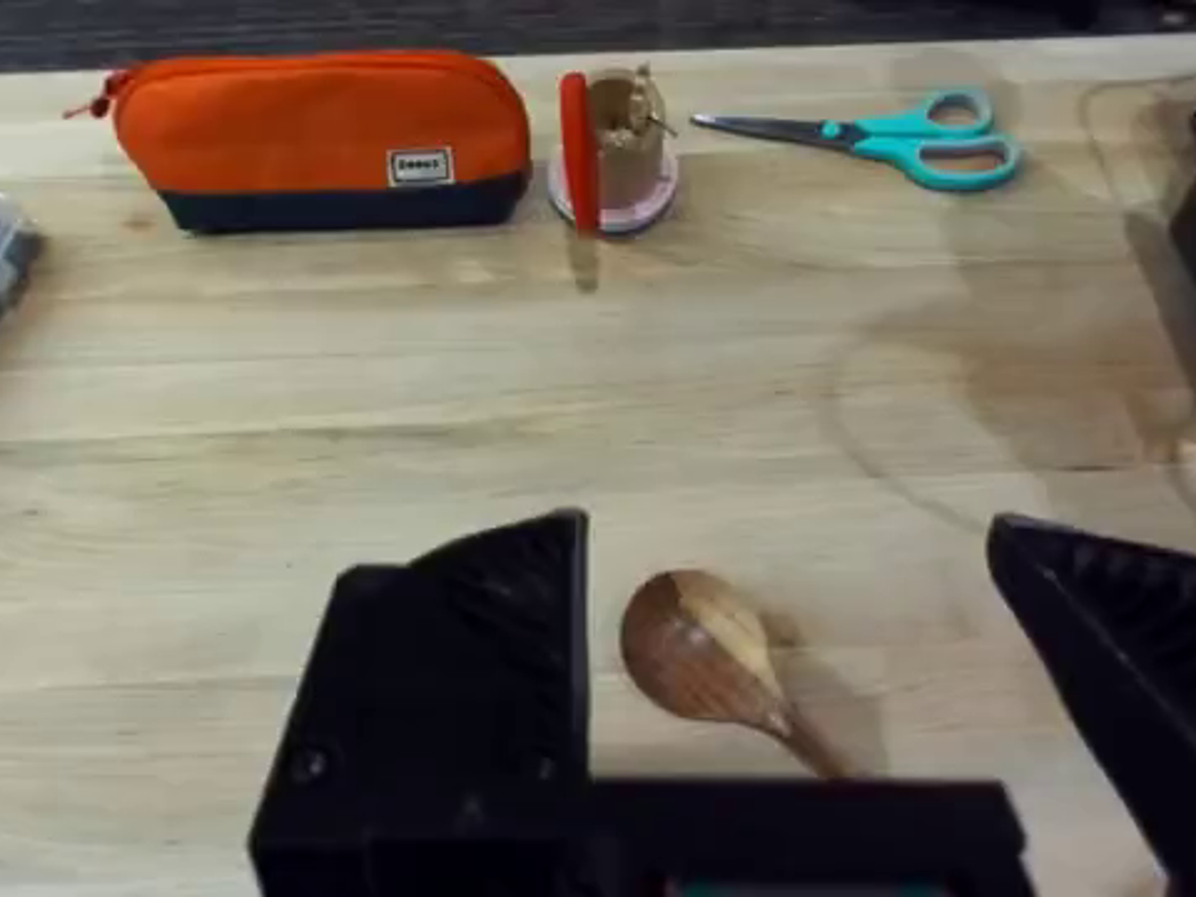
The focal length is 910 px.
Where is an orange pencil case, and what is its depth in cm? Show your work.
Location: (327, 140)
Edge pixels: (124, 145), (527, 135)
Size in pixels = √((527 − 124)² + (145 − 135)²) = 403 px
Actual size ≈ 22.8 cm
Distance = focal length × actual size / size in pixels = 910 × 22.8 / 403 = 51.5 cm
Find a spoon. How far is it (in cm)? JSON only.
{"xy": [698, 661], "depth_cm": 46.4}
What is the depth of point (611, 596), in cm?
48.3
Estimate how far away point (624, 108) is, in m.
0.522
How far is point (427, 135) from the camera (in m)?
0.512
